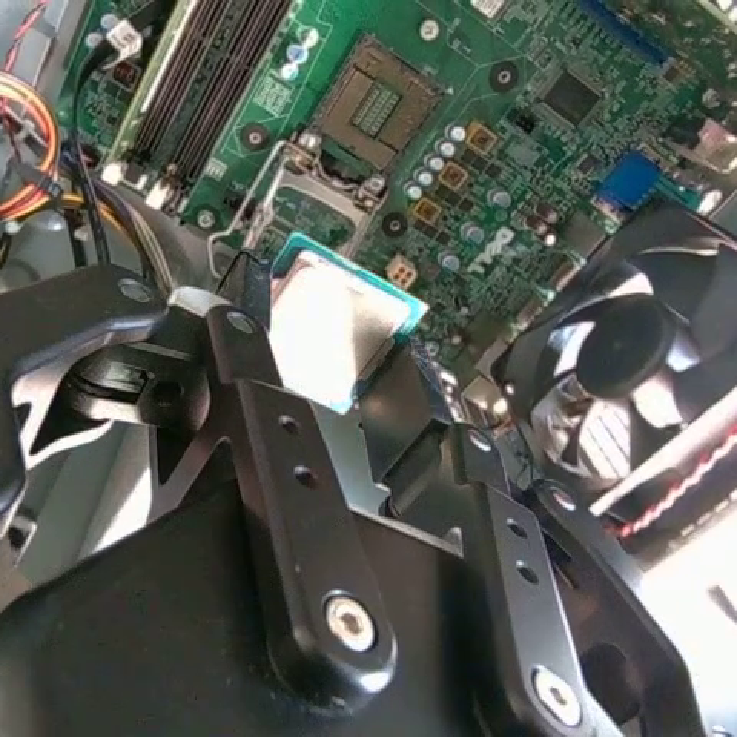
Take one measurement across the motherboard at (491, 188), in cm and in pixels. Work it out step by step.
Real span ≈ 23.7 cm
Opposite edges: (129, 188), (700, 188)
Span in pixels = 700 - 129 = 571 px
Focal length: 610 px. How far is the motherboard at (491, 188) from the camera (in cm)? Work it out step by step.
Depth = focal length * real span / span in pixels = 610 * 23.7 / 571 = 25.3 cm
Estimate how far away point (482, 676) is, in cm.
7.1
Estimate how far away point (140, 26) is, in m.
0.23
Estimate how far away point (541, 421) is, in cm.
23.1
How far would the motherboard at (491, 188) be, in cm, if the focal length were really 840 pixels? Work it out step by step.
Depth = focal length * real span / span in pixels = 840 * 23.7 / 571 = 34.9 cm
